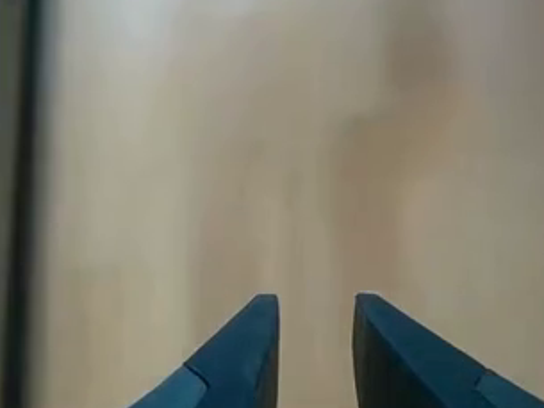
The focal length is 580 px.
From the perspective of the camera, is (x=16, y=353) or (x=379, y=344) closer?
(x=379, y=344)

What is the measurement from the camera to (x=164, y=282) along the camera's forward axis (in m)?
0.38

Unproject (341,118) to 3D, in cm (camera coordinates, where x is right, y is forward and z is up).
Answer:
(4.9, 41.5, 6.1)

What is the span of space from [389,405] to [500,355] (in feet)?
1.05

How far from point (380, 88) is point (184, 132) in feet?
0.48

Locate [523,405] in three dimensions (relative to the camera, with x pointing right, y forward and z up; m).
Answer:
(0.028, 0.064, -0.023)

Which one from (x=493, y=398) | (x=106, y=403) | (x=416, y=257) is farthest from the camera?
(x=416, y=257)

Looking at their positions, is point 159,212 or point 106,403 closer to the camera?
point 106,403

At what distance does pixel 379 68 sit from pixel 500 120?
9.4cm

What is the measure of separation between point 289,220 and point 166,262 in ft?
0.29

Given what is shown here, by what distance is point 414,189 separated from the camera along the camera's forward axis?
40.0 cm

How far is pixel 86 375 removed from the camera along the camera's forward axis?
0.36 m

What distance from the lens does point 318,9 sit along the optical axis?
0.44 metres

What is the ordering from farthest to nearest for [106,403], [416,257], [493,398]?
1. [416,257]
2. [106,403]
3. [493,398]

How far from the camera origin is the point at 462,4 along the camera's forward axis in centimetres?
44.3

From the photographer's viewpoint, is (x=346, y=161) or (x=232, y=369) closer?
(x=232, y=369)

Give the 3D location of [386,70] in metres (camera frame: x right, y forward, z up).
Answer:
(0.083, 0.427, 0.098)

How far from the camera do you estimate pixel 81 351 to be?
14.40 inches

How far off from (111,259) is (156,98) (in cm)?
12.1

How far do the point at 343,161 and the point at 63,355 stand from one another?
0.23 meters

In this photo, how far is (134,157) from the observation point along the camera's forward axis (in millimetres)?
405

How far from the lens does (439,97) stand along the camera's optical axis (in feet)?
1.38

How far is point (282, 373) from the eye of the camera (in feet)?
1.19
